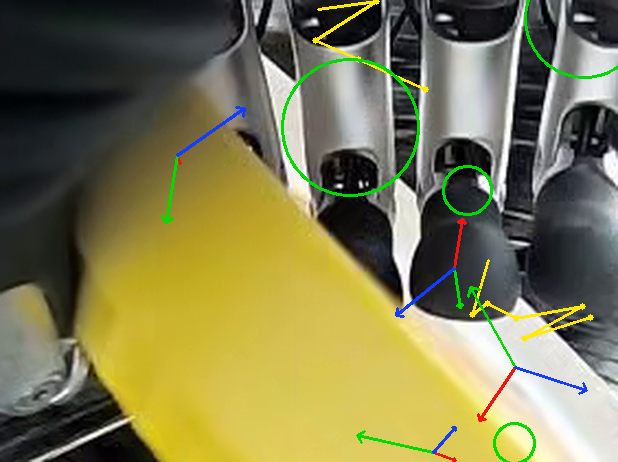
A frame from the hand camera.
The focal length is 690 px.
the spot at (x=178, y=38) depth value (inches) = 2.7
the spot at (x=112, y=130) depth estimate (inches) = 3.3
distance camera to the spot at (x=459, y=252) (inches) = 5.2
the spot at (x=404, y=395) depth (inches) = 3.6
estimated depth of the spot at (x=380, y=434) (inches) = 3.6
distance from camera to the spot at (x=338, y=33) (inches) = 4.8
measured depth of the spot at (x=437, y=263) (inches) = 5.3
